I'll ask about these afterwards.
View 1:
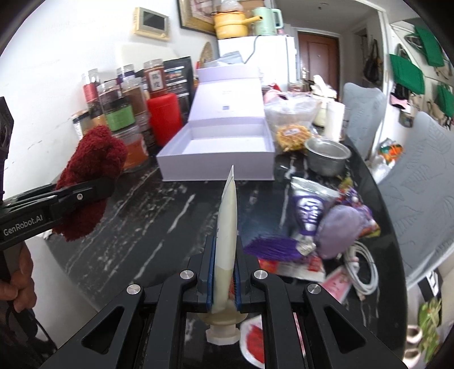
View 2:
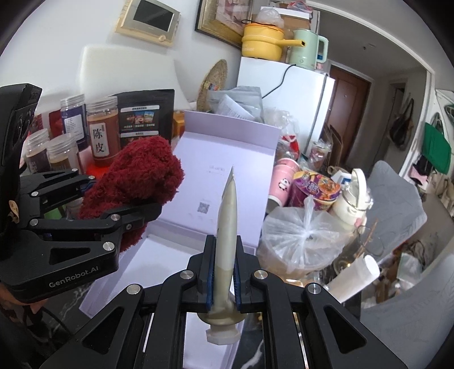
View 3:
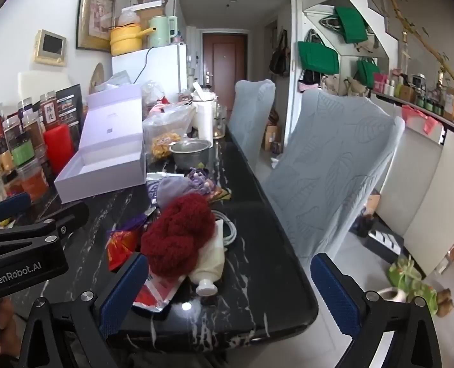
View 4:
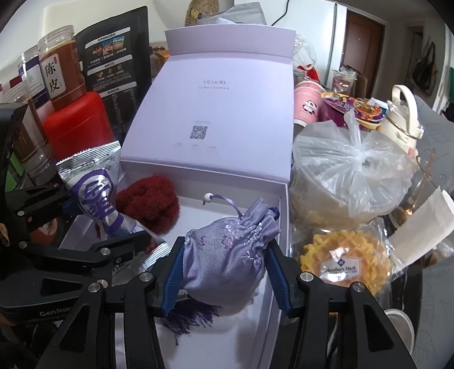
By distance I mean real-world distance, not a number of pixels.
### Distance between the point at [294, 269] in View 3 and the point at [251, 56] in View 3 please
~4.049 m.

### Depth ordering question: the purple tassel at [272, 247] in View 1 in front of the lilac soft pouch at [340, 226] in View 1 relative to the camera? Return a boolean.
False

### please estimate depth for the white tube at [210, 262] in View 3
~0.202 m.

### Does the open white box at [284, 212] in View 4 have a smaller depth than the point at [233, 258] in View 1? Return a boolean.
False

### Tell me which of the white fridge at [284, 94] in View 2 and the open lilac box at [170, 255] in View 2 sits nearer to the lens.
The open lilac box.

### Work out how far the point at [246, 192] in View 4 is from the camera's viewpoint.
~0.210 m.

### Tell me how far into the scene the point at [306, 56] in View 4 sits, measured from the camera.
~0.439 m.

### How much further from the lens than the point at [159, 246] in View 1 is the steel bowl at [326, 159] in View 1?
~0.043 m.

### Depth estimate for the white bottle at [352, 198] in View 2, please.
~0.325 m.

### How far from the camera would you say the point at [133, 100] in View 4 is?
~0.254 m.

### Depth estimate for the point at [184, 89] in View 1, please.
~0.499 m.

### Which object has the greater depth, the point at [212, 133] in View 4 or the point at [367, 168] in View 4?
The point at [212, 133] in View 4.

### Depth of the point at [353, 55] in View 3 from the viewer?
~1.625 m.

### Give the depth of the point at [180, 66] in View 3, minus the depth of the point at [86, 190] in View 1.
0.976 m.

